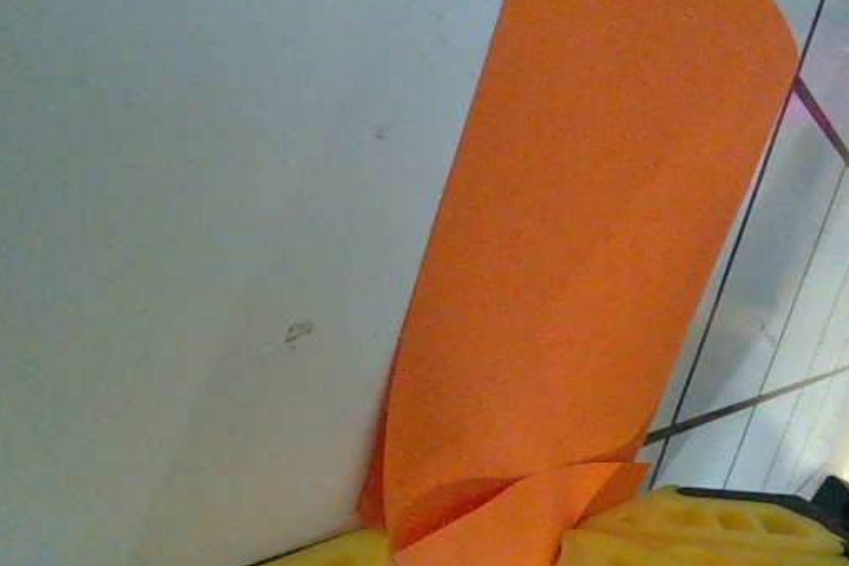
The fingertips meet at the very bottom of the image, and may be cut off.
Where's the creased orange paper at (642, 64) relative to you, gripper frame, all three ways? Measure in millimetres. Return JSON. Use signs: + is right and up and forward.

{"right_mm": 27, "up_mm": 62, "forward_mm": 46}

